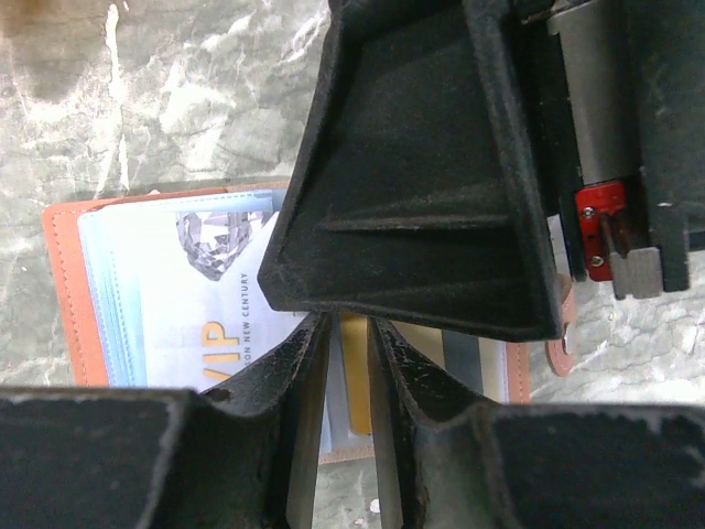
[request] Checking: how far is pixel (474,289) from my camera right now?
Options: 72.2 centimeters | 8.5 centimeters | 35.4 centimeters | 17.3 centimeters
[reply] 8.5 centimeters
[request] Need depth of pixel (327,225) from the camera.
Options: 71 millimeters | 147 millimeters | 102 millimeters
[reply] 102 millimeters
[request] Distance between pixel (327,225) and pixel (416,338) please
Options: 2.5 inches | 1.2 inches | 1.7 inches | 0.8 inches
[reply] 1.7 inches
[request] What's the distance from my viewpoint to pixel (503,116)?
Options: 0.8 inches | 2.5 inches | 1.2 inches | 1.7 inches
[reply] 2.5 inches
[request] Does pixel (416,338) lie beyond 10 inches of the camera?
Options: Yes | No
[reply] No
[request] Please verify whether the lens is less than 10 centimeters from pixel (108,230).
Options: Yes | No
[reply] No
